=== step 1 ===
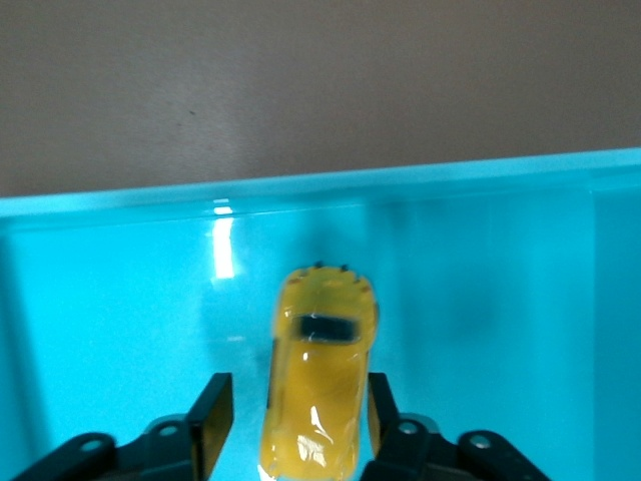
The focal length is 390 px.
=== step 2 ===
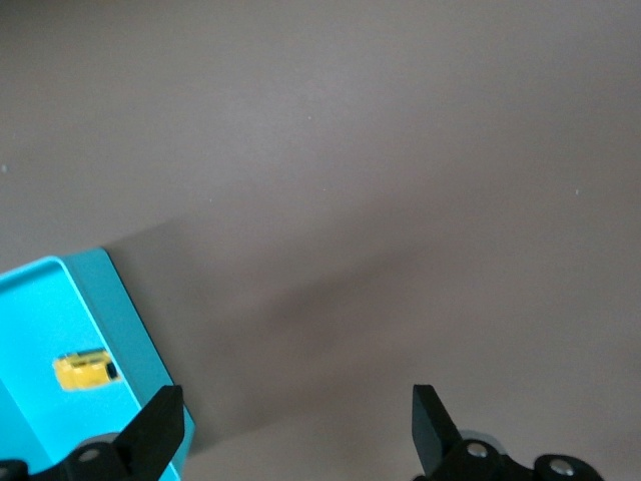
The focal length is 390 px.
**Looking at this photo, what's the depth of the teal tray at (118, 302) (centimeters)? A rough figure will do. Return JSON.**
{"answer_cm": 50}

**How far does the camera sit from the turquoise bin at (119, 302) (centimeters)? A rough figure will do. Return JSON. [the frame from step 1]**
{"answer_cm": 19}

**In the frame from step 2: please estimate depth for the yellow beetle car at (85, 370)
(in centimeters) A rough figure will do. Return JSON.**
{"answer_cm": 51}

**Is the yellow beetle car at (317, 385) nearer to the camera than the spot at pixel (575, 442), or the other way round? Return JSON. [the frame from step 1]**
{"answer": "yellow beetle car at (317, 385)"}

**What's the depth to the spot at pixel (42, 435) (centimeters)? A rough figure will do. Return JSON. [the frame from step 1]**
{"answer_cm": 19}

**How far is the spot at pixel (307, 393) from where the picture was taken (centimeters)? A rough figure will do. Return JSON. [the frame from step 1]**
{"answer_cm": 15}

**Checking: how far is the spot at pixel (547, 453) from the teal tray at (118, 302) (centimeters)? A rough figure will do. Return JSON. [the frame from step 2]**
{"answer_cm": 68}

